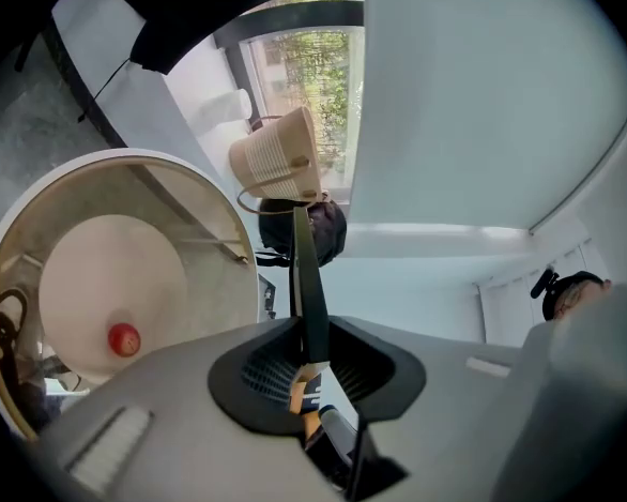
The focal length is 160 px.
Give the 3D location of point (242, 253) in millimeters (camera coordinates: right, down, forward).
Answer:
(-229, 8, 499)

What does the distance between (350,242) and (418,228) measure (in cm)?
44.9

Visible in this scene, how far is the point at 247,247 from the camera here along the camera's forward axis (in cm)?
48.2

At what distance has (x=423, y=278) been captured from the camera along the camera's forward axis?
127.5cm

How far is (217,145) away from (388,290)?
1930 millimetres

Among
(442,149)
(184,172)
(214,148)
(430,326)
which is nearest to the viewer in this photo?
(184,172)

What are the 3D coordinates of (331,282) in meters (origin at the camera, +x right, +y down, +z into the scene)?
(0.168, 0.299, 1.530)

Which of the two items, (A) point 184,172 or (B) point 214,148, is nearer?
(A) point 184,172

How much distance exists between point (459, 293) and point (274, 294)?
2266mm

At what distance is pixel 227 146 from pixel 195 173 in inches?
8.92

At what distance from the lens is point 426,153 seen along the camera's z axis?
45.6 cm

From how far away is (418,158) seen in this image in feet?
1.584

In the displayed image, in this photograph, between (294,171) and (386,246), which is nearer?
(294,171)

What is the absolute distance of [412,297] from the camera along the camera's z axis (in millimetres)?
1662

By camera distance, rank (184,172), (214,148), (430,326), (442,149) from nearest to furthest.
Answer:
(184,172) < (214,148) < (442,149) < (430,326)

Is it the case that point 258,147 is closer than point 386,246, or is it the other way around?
point 258,147

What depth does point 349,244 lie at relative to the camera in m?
0.905

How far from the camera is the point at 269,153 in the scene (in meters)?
0.392

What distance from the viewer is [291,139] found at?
0.361 m

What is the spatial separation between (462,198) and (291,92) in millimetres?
978

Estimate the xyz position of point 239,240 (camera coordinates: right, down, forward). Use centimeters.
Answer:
(-22.4, -3.1, 46.3)

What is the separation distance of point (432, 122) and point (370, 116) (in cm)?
20.8

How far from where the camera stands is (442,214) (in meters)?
0.768
